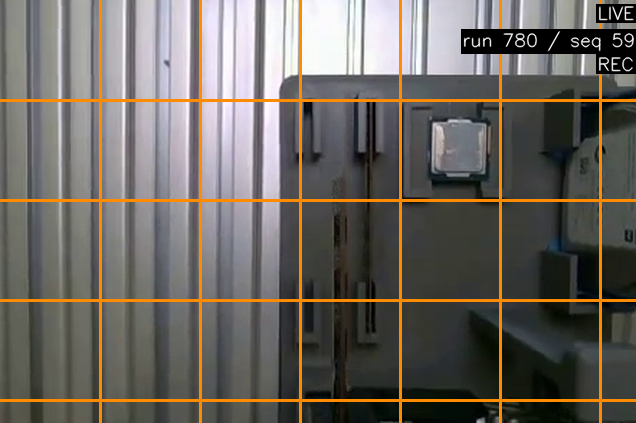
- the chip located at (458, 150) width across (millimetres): 32
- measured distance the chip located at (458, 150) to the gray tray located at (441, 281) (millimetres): 79
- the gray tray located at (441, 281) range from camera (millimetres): 348
